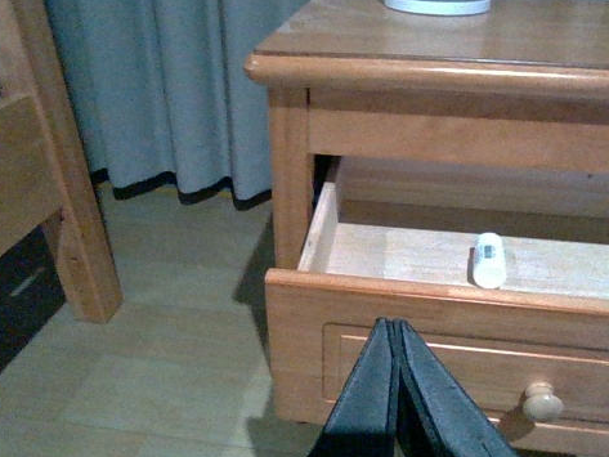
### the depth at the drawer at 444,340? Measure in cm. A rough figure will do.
Its depth is about 33 cm.

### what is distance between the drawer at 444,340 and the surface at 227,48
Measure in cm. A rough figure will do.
About 80 cm.

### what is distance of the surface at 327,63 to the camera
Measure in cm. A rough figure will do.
Somewhere near 41 cm.

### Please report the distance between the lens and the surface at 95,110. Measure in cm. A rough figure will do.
Roughly 110 cm.

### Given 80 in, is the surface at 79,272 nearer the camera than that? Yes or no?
yes

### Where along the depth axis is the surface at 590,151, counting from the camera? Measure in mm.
About 412 mm from the camera.

